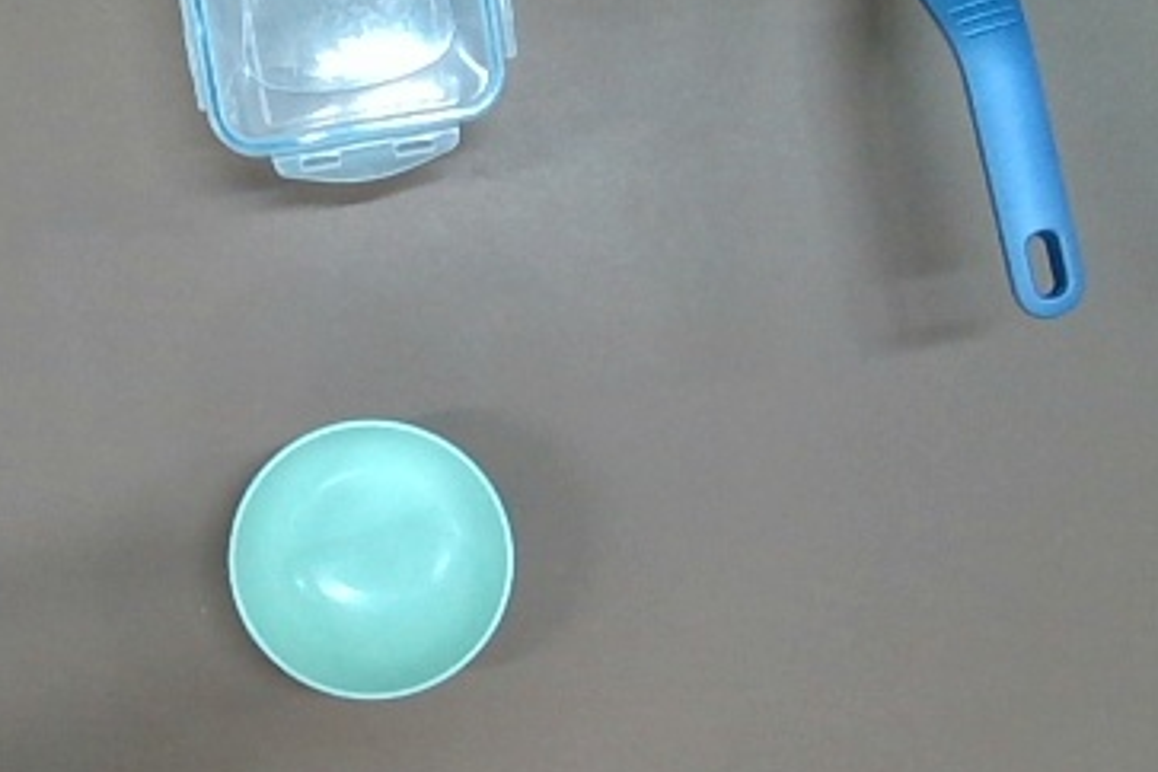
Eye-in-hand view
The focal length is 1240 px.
(1) At what distance from the camera does the green bowl at pixel (374, 534) appear? Answer in cm.
Solution: 63 cm
(2) the green bowl at pixel (374, 534) how wide
Answer in cm.
Solution: 14 cm
